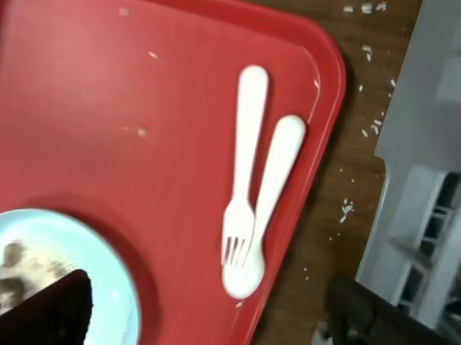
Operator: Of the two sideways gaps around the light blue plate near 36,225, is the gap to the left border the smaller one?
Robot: yes
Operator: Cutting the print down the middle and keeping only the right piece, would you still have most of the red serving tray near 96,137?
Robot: no
